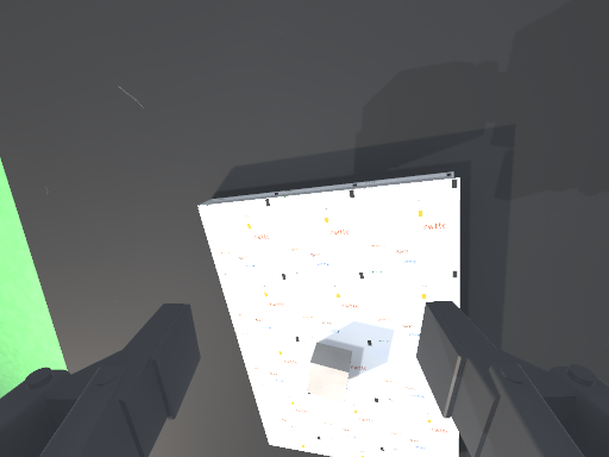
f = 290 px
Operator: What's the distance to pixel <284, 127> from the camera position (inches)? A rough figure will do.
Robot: It's roughly 7 inches from the lens.
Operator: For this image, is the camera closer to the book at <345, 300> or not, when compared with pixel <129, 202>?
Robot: yep
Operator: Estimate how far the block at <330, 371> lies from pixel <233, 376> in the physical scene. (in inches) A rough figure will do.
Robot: About 5 inches.
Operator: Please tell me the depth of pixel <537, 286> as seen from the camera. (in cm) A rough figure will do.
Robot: I'd say 17 centimetres.
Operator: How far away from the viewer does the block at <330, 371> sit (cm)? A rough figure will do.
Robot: Somewhere near 19 centimetres.
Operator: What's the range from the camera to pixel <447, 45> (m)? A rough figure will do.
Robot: I'd estimate 0.14 metres.
